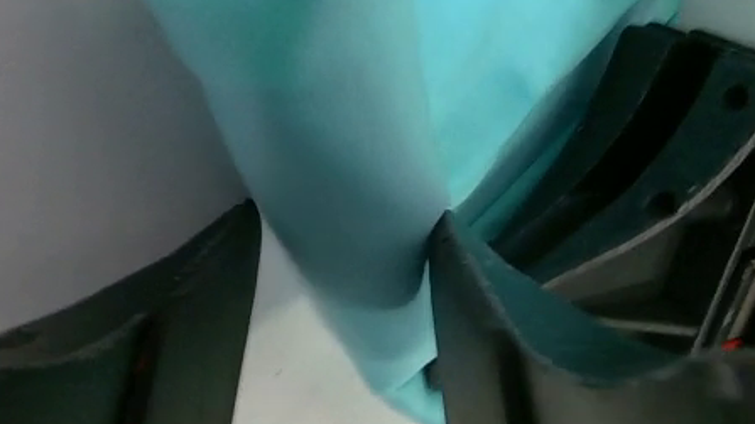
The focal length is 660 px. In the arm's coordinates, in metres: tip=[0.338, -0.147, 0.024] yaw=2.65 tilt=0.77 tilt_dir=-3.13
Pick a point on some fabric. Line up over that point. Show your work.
Fabric: at (387, 10)
Going straight down, the gripper lands at: (341, 221)
Gap right in the picture ~ 0.001 m
Gap up in the picture ~ 0.053 m
Picture right, in the arm's axes = (cos(yaw), sin(yaw)) = (cos(2.65), sin(2.65)) = (-0.882, 0.472)
Picture up, in the arm's axes = (-sin(yaw), cos(yaw)) = (-0.472, -0.882)
Move = gap right * picture right + gap up * picture up = 0.001 * (-0.882, 0.472) + 0.053 * (-0.472, -0.882) = (-0.026, -0.046) m
Target = tip + move = (0.338, -0.147) + (-0.026, -0.046) = (0.312, -0.193) m
Length of the move = sqrt((-0.026)**2 + (-0.046)**2) = 0.053 m
Lined up before the move (within 0.02 m)? 0.053 >= 0.02, so no
